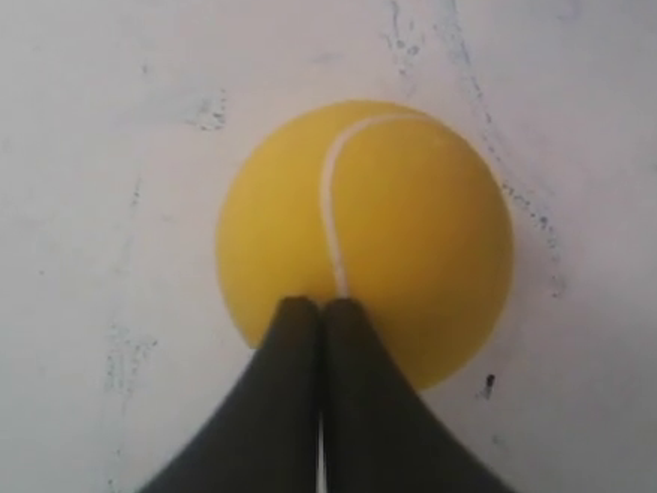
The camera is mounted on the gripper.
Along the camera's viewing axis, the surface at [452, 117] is 17.9 centimetres out.
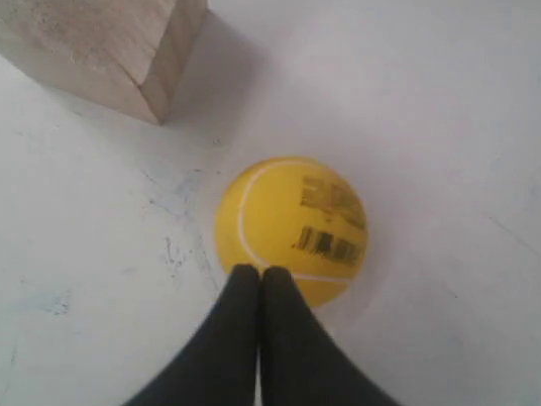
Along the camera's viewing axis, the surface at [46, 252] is 21.5 centimetres out.
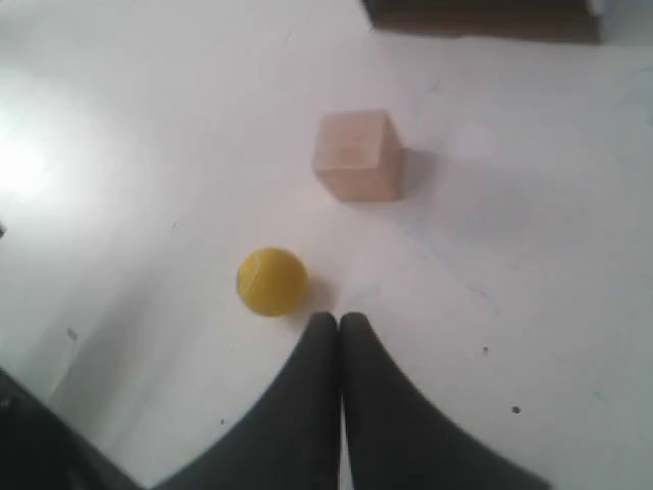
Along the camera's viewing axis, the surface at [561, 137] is 43.2 centimetres out.
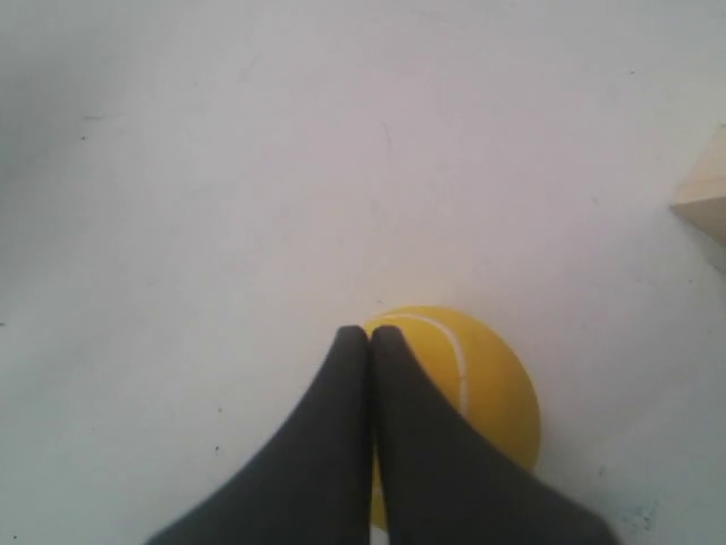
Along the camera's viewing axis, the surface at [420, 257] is 18.3 centimetres out.
